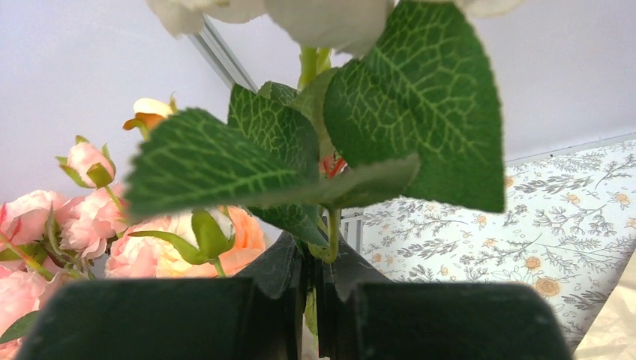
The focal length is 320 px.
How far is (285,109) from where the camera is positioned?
8.4cm

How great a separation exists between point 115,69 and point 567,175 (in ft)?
2.26

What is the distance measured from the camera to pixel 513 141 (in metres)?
0.57

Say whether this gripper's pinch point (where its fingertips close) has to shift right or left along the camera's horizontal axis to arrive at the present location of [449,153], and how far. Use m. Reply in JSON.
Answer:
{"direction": "right", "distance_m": 0.028}

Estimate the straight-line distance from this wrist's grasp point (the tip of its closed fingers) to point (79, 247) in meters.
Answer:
0.18

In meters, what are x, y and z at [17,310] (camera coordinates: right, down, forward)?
(-0.180, 0.076, 0.191)

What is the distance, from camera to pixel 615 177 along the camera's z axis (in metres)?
0.51

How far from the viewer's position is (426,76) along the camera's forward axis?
2.48 inches

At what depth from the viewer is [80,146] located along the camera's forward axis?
203mm

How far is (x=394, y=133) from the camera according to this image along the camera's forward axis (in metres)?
0.07

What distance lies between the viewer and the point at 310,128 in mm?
85

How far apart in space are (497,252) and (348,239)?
0.28 m

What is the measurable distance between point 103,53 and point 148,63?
0.189 feet

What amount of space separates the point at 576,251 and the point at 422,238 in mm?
226

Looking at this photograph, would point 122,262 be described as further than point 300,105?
Yes

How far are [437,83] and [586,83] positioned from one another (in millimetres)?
579

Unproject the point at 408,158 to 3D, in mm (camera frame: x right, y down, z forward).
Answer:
(18, -5, 67)

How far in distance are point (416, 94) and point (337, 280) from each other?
0.04m

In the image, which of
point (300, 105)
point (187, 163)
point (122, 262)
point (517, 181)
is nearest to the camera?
point (187, 163)

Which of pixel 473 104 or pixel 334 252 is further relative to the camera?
pixel 334 252

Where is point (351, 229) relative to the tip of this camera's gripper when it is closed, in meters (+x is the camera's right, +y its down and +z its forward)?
(0.070, 0.080, 0.539)

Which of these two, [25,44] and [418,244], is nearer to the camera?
[25,44]

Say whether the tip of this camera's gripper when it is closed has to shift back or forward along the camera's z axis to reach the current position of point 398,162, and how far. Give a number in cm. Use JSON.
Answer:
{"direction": "back", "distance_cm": 8.2}

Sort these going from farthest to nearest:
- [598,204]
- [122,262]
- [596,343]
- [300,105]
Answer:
[598,204] → [596,343] → [122,262] → [300,105]

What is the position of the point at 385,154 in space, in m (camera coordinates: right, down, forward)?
(0.015, -0.006, 0.071)

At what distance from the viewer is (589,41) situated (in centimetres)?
43.5

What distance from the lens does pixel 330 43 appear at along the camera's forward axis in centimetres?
7.0
